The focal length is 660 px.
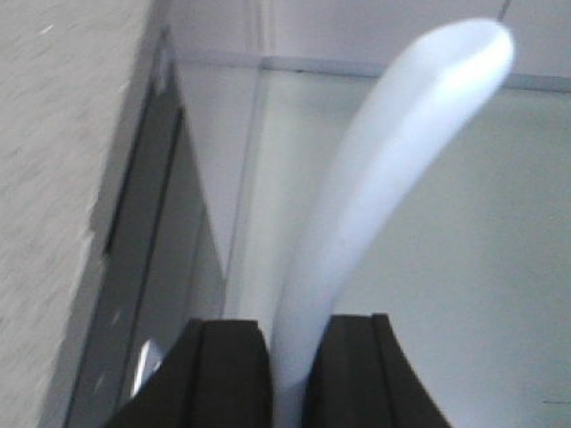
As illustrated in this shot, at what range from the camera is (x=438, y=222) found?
127.4 centimetres

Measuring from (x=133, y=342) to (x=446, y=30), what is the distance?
0.50 m

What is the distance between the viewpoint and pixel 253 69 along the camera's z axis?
4.080 ft

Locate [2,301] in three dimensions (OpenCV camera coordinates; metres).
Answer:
(-0.144, 0.044, 0.342)

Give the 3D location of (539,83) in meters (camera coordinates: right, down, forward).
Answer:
(0.525, -0.270, 1.374)

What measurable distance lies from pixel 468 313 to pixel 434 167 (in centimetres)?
30.6

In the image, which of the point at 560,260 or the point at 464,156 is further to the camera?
the point at 464,156

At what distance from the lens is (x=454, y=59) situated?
0.08m

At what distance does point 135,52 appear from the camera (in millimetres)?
418

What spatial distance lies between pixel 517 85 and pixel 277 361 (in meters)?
1.41

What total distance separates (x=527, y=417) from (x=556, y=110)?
2.090ft

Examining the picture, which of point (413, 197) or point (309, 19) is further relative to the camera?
point (413, 197)

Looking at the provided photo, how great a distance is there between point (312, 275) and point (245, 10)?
0.99 metres

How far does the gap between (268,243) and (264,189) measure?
0.12m

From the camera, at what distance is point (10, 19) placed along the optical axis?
0.43m

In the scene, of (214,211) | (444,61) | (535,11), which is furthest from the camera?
(535,11)

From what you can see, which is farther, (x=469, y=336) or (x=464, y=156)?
(x=464, y=156)

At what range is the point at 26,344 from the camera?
33.2cm

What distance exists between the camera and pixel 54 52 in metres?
0.42

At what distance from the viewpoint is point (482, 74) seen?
0.08m

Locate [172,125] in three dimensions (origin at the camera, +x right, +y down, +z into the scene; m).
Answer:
(-0.103, -0.081, 0.607)

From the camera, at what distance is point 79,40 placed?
42.1 centimetres

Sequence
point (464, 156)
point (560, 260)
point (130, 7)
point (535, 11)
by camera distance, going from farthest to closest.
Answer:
point (464, 156) > point (560, 260) > point (535, 11) > point (130, 7)
